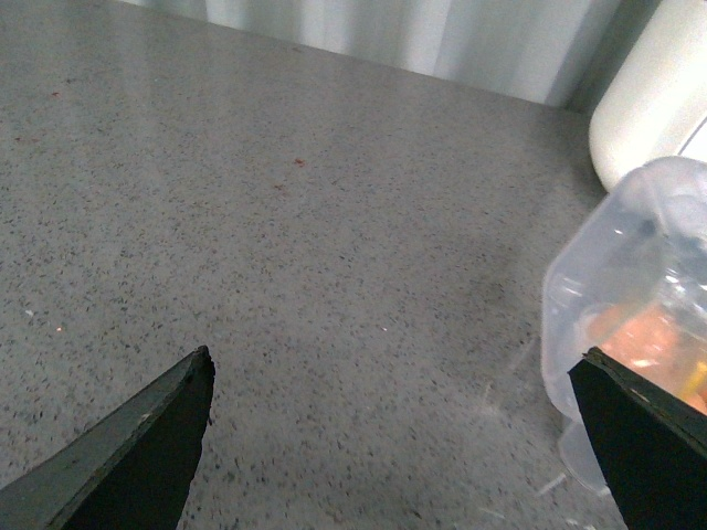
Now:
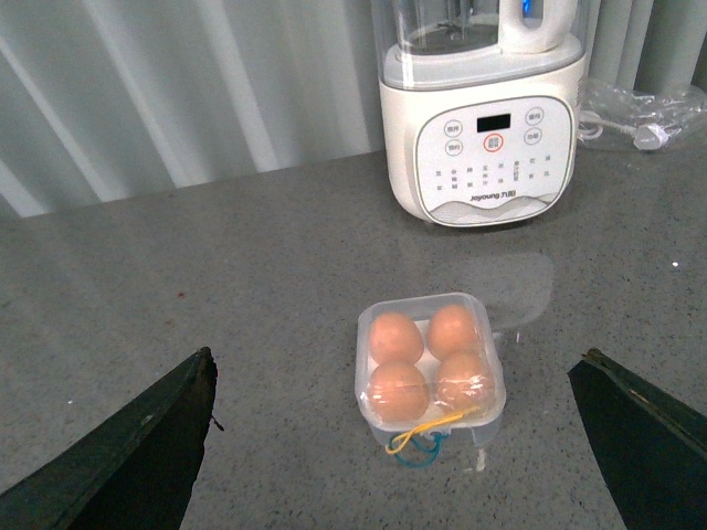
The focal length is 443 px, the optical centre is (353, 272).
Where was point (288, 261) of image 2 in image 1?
[442, 180]
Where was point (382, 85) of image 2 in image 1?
[705, 2]
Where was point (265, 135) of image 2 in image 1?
[439, 27]
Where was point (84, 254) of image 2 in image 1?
[180, 67]
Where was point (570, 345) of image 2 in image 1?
out of view
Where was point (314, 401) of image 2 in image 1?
[477, 373]
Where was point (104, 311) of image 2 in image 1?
[195, 140]
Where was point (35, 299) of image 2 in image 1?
[109, 90]
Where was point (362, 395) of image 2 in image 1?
hidden
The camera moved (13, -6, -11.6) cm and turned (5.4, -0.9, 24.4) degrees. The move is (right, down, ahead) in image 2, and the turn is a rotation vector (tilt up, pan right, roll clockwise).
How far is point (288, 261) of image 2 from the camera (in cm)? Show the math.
In image 1: (442, 180)
Lens distortion: small
With the camera's turn undone = (442, 180) rotated by (-5.4, 0.9, -24.4) degrees = (411, 192)
Parallax in x = 411 - 288 = 123 px
Pixels from centre = 411 - 353 = 58 px
Depth = (focal length * move right - pixels from centre * move ahead) / parallax = (443 * 13 - 58 * (-11.6)) / 123 = (5759 - (-672.8)) / 123 = 6431.8 / 123 = 52.3 cm
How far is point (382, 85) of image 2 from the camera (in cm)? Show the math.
In image 1: (705, 2)
Lens distortion: small
With the camera's turn undone = (705, 2) rotated by (-5.4, 0.9, -24.4) degrees = (566, -60)
Parallax in x = 566 - 382 = 184 px
Pixels from centre = 566 - 353 = 213 px
Depth = (focal length * move right - pixels from centre * move ahead) / parallax = (443 * 13 - 213 * (-11.6)) / 184 = (5759 - (-2470.8)) / 184 = 8229.8 / 184 = 44.7 cm
